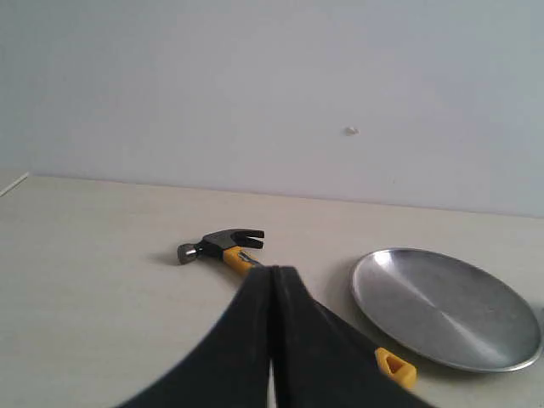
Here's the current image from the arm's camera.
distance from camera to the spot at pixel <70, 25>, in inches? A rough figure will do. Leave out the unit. 23
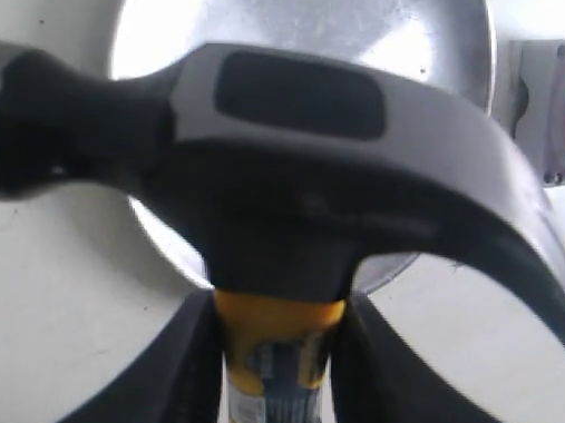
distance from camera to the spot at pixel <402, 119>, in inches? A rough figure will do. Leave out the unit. 3
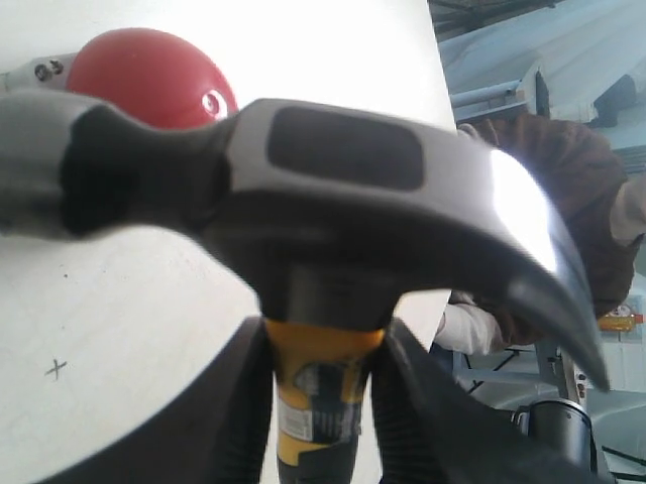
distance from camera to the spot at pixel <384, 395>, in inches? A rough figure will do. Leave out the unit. 4
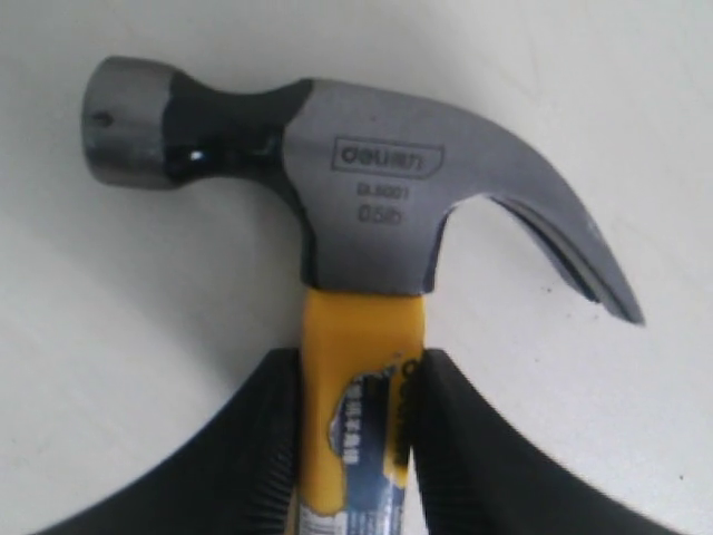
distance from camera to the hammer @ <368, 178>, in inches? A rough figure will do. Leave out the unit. 4
